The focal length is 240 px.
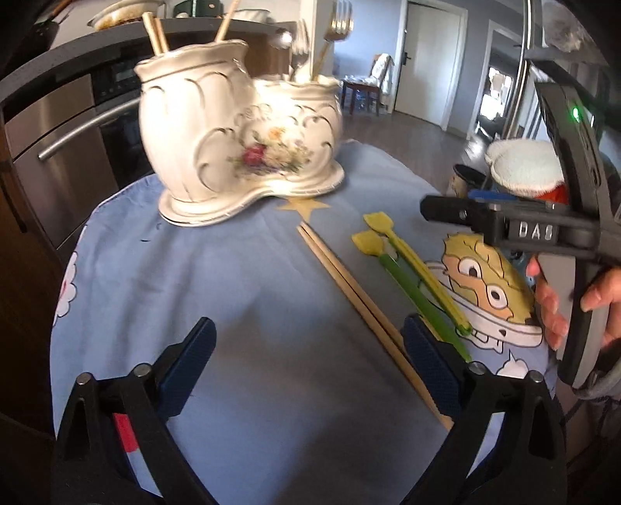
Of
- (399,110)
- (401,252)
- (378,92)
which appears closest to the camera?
(401,252)

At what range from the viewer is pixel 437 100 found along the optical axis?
101.68 inches

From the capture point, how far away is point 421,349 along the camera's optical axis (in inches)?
3.42

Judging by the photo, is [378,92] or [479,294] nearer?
[479,294]

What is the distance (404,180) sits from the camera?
0.279 metres

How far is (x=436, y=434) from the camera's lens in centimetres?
9.3

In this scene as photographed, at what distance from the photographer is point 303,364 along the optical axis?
0.413 feet

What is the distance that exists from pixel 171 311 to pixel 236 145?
123 millimetres

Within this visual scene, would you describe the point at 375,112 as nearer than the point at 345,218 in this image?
No

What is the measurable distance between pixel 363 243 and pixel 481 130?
4761mm

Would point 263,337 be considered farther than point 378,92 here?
No

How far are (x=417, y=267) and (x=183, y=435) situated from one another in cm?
19.7

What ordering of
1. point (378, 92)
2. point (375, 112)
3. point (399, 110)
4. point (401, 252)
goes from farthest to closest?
point (399, 110) > point (375, 112) > point (378, 92) > point (401, 252)

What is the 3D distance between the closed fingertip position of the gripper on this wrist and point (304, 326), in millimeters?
15

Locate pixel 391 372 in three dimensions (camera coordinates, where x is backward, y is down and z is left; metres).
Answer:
(-0.123, 0.069, -0.050)

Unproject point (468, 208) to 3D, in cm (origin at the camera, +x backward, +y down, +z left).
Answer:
(-11.5, -2.7, -9.4)

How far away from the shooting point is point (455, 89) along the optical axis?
222.1 centimetres

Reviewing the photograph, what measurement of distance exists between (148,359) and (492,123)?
4941 millimetres

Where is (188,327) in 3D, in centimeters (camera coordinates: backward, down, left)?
(-13.4, 4.6, 7.6)

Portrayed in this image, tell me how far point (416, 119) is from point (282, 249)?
3704 millimetres

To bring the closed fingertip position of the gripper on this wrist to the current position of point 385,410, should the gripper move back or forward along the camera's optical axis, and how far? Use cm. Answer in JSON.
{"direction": "back", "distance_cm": 2.4}

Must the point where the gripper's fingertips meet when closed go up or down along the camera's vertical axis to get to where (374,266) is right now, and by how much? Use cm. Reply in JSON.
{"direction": "up", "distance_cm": 2.6}

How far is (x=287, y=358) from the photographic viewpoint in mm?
127

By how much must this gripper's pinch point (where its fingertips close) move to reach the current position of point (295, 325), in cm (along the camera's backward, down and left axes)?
(-1.2, 0.8, 0.7)

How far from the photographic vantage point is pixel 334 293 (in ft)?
0.529

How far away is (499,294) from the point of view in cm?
16.3

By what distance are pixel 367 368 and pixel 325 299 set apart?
5.3cm
